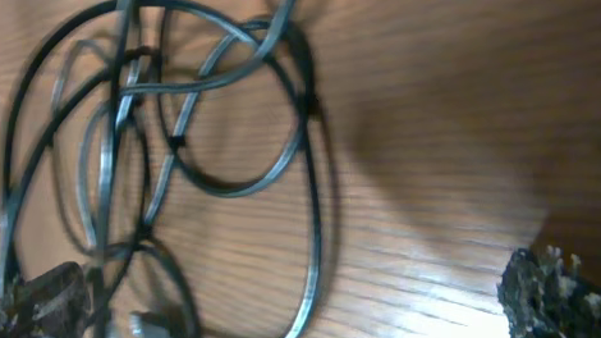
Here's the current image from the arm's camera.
Find the depth of the spot at pixel column 478, row 46.
Answer:
11.0 centimetres
Tell me the distance from the camera to the spot at pixel column 334, row 257.
Answer:
14.3 centimetres
Estimate the distance from the camera to the spot at pixel column 434, row 277.
Answer:
12.0 centimetres
